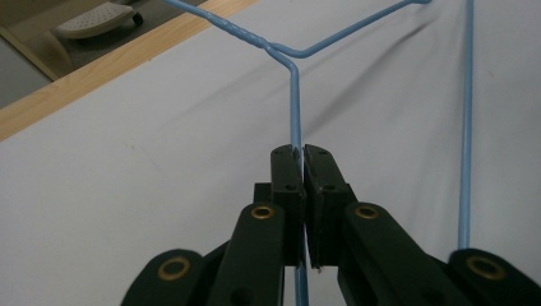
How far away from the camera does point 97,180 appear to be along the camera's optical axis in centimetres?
20.3

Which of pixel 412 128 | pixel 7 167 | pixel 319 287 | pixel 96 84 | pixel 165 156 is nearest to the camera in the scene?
pixel 319 287

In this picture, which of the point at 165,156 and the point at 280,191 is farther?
the point at 165,156

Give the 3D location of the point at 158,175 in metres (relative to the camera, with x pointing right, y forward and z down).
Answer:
(-0.079, 0.195, 0.016)

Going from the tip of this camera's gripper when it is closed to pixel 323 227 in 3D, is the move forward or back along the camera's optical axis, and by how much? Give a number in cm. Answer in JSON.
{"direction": "back", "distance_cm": 3.7}

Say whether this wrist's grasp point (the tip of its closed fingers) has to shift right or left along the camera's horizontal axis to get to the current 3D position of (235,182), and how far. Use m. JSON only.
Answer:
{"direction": "left", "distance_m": 0.032}

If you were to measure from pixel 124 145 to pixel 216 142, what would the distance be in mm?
77

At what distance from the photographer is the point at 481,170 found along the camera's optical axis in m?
0.152

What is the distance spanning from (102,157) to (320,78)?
181 millimetres

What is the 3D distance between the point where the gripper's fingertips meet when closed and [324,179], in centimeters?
3.4

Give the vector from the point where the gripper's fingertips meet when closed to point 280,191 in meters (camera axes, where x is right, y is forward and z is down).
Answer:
(-0.007, -0.037, 0.003)

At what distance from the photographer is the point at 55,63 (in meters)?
1.204

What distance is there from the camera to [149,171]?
0.198m

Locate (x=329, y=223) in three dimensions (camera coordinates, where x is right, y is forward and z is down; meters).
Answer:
(0.016, 0.076, 0.019)

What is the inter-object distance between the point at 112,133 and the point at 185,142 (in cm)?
7.0

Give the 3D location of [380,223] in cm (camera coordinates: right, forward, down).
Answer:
(2.6, 6.6, 1.7)

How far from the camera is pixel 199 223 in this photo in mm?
169

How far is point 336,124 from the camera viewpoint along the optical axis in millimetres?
189

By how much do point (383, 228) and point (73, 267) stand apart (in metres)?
0.189

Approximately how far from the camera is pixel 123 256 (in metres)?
0.166

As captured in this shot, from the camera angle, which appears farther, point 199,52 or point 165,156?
point 199,52

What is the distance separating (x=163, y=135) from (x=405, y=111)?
17.6 centimetres

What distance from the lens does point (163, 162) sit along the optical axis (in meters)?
0.200

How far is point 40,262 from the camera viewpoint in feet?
0.574

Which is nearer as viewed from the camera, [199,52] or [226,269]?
[226,269]

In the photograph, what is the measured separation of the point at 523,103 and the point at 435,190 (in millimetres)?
84

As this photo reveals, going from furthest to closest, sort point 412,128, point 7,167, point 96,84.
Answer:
1. point 96,84
2. point 7,167
3. point 412,128
